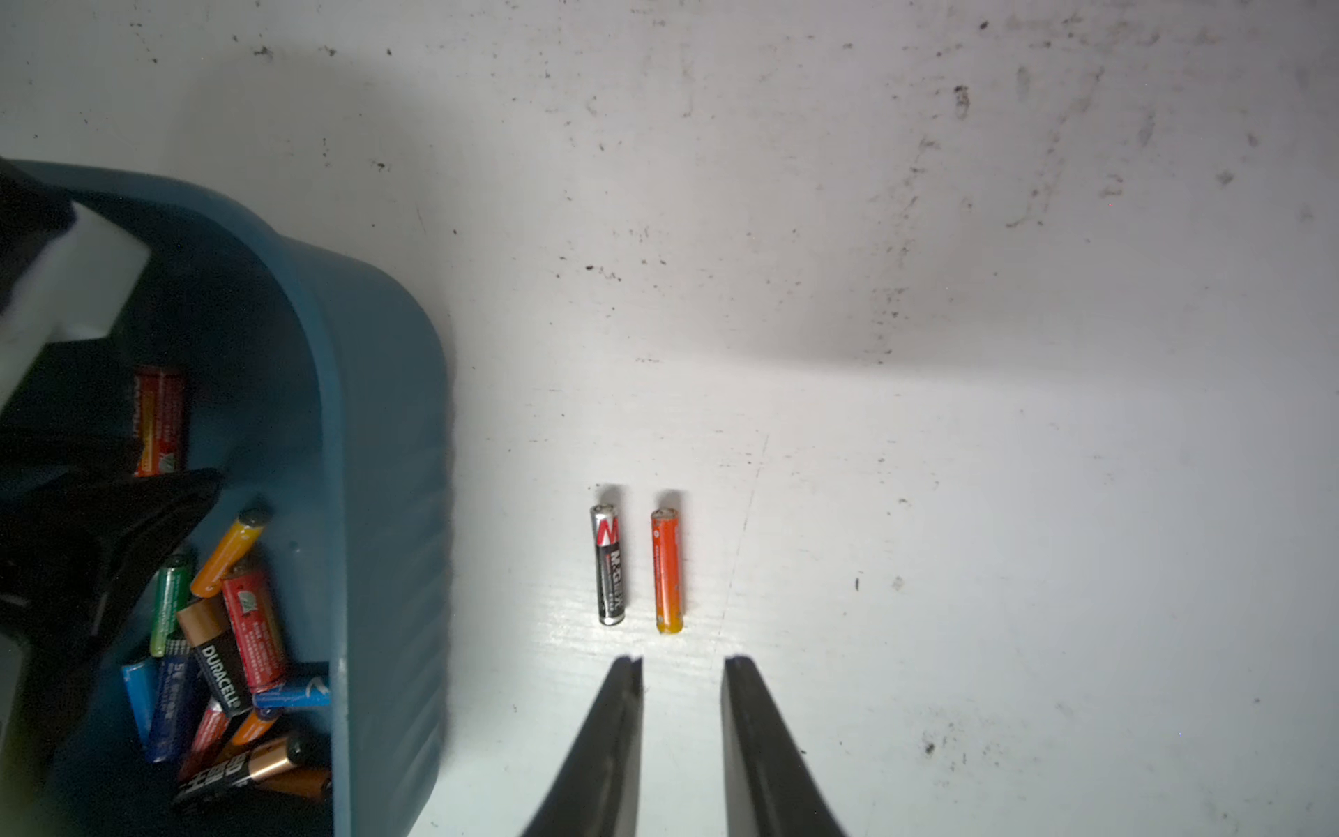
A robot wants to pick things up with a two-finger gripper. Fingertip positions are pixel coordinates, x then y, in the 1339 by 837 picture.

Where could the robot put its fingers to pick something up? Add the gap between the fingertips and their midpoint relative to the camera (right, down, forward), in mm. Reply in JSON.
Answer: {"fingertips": [[665, 484], [665, 646]], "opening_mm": 60, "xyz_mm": [-1, 53, 178]}

